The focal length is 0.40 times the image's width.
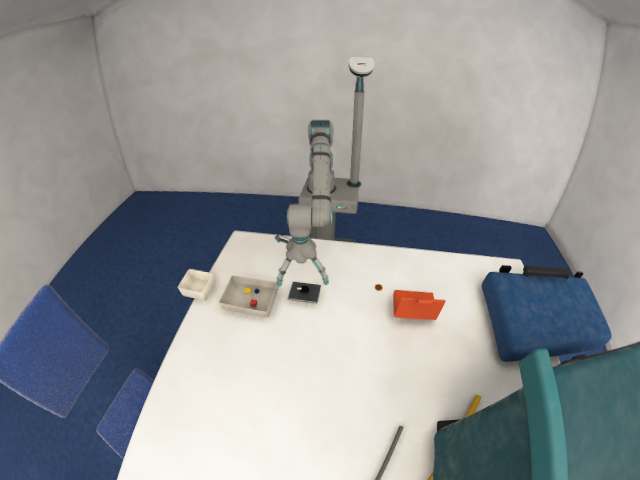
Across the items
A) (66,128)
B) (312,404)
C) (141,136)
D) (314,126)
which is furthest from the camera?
(141,136)

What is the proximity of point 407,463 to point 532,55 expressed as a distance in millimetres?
3287

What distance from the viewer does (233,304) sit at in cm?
105.0

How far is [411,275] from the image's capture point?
3.843ft

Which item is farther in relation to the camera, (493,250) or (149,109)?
(149,109)

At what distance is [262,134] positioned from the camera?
8.721ft

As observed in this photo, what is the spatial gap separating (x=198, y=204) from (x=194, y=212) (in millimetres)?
181

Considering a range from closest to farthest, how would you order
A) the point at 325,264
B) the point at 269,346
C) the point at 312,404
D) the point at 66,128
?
the point at 312,404, the point at 269,346, the point at 325,264, the point at 66,128

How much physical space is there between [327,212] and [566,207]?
3.494 m

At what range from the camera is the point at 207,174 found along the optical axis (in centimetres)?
311.1

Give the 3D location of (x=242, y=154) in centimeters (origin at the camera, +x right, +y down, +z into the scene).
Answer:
(-92.1, -101.6, 285.7)

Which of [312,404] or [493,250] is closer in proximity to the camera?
[312,404]

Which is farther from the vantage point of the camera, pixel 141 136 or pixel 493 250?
pixel 141 136

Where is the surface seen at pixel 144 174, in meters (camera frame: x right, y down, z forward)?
(-2.703, -1.009, 3.246)

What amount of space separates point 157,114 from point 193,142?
26.53 inches

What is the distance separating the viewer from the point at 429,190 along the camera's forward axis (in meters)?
2.773

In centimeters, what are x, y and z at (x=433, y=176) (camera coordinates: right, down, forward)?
(127.6, -71.4, 265.0)

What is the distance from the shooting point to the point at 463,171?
2526 mm

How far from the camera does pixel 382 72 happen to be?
6.675ft

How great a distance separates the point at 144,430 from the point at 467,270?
5.262ft

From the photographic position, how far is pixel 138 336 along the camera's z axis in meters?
1.638

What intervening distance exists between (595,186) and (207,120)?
4634mm

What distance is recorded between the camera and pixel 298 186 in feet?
9.982
